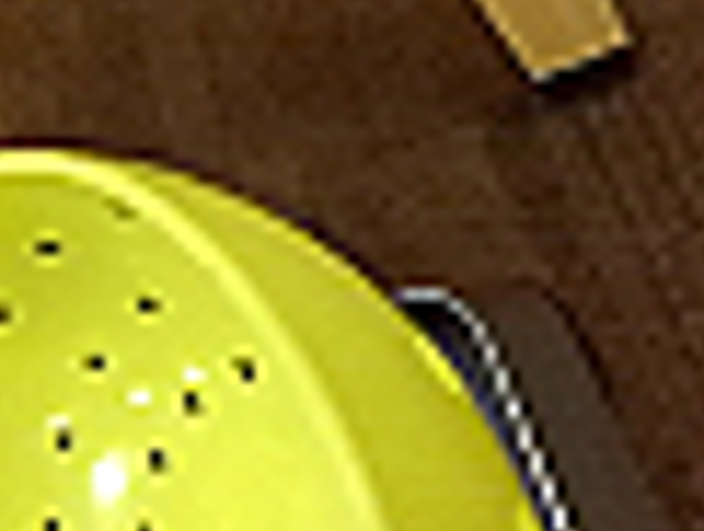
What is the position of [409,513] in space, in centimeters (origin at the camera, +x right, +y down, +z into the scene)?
(0.8, 3.3, 14.2)

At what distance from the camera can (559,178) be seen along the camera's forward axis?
2.945ft

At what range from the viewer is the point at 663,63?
0.870m

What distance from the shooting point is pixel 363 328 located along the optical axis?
6.53 inches

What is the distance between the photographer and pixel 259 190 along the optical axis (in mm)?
1045

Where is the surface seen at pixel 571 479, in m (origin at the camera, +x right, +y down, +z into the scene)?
(0.124, 0.122, 0.607)

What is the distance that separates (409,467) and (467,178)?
80.4 cm

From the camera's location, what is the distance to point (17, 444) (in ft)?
0.686

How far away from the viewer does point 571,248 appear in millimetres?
885

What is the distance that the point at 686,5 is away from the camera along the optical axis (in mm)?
868

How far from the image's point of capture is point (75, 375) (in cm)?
21.9

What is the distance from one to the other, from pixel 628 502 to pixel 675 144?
32.6 cm

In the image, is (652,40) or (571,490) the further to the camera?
(652,40)

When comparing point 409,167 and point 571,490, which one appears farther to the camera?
point 409,167

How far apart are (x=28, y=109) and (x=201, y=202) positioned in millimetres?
1142

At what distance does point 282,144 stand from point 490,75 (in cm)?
22.4

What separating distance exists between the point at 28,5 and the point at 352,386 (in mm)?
1240

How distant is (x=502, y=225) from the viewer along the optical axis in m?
0.917

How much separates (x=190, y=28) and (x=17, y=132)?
278 millimetres

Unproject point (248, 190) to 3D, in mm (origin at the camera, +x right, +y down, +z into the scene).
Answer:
(-106, -76, 1052)
